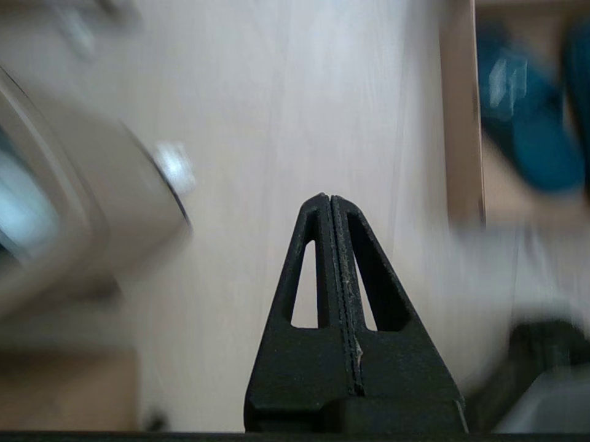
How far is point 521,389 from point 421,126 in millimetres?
422

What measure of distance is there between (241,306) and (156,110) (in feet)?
1.176

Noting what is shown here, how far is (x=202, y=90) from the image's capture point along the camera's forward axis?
67.5cm

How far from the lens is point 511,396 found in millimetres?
407

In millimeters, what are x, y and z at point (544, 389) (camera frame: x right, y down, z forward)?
(245, 166, 388)

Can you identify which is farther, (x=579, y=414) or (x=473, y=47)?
(x=473, y=47)

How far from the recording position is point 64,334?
66.6 centimetres

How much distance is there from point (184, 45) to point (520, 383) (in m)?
0.683

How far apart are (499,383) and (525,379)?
0.116ft

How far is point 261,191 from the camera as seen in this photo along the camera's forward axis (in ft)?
2.193

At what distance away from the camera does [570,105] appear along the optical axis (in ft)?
2.090

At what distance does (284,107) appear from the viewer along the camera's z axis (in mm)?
671

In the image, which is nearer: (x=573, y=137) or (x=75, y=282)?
(x=75, y=282)

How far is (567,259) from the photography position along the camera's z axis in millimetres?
651

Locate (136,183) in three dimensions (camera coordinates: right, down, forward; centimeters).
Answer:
(-20.3, -4.7, 51.1)

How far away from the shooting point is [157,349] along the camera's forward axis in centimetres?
66.4

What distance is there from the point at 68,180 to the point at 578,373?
1.674ft

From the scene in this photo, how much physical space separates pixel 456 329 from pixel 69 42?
81.4cm

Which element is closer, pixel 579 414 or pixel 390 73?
pixel 579 414

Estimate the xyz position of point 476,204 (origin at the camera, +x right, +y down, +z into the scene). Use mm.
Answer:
(250, -23, 552)

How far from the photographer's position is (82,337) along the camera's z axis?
665mm
